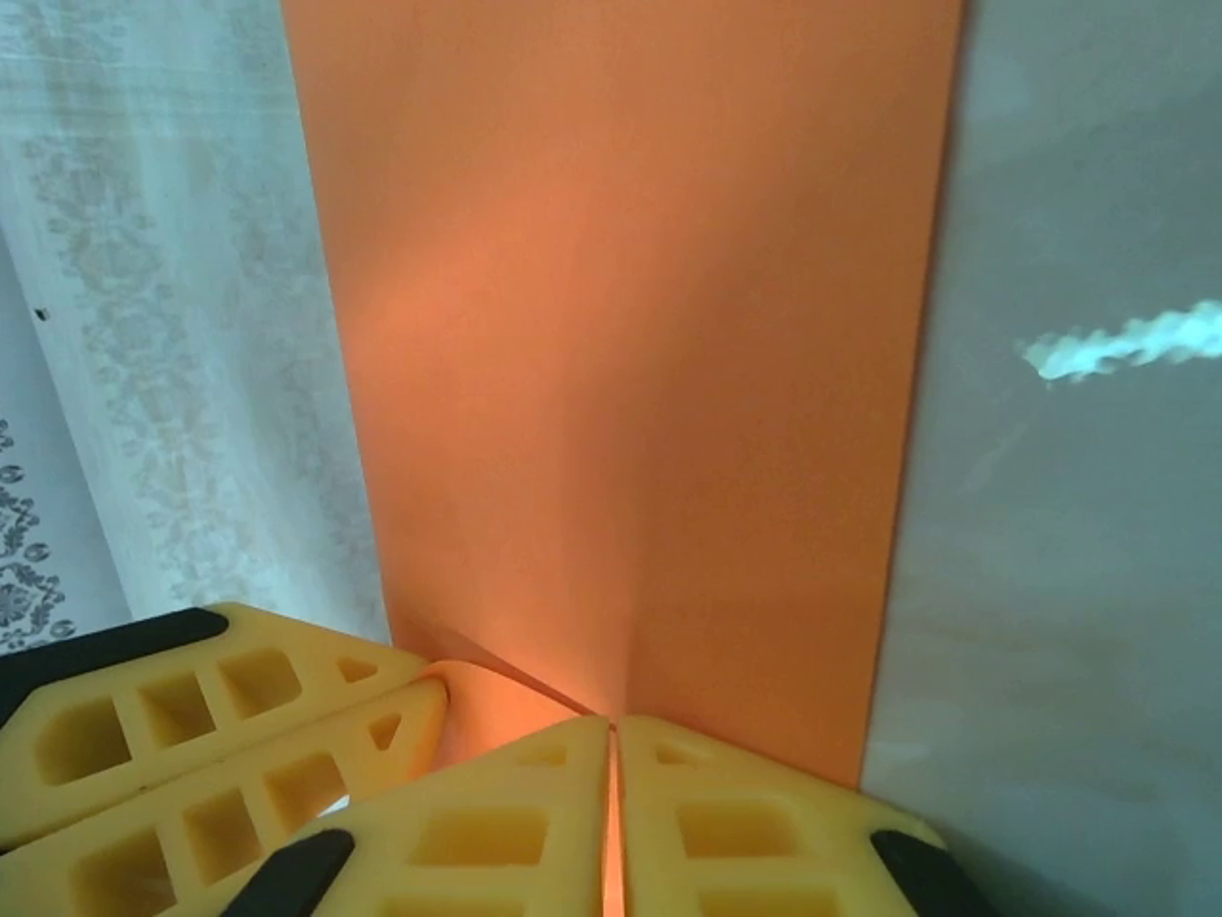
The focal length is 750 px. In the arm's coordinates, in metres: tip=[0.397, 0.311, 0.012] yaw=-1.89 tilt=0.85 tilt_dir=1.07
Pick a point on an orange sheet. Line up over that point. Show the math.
Orange sheet: at (625, 228)
Spot straight below the gripper: (640, 736)
Gap right in the picture ≈ 0.001 m
Gap up in the picture ≈ 0.061 m
Picture right, in the arm's axes = (cos(yaw), sin(yaw)) = (cos(-1.89), sin(-1.89)) = (-0.314, -0.949)
Picture up, in the arm's axes = (-sin(yaw), cos(yaw)) = (0.949, -0.314)
Move = gap right × picture right + gap up × picture up = 0.001 × (-0.314, -0.949) + 0.061 × (0.949, -0.314) = (0.058, -0.020) m
New position = tip + move = (0.397, 0.311) + (0.058, -0.020) = (0.455, 0.291) m
Distance to move = √(0.058² + (-0.020)²) = 0.061 m
Lined up already (within 0.02 m)? 0.061 ≥ 0.02, so no
